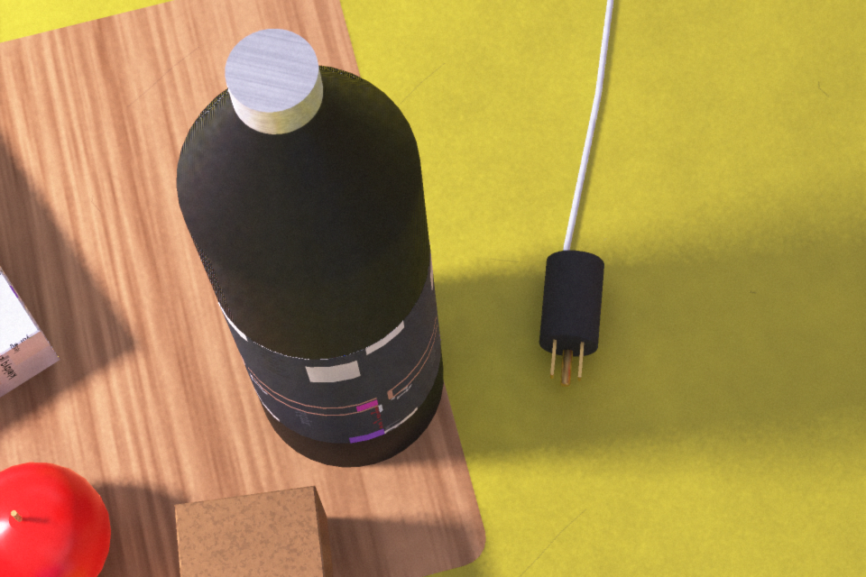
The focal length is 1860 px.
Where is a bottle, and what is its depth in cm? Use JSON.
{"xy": [317, 250], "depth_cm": 64.0}
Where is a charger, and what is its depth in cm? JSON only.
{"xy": [571, 308], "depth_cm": 85.8}
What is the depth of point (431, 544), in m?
0.852
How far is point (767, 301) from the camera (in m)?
0.888
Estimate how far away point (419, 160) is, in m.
0.665
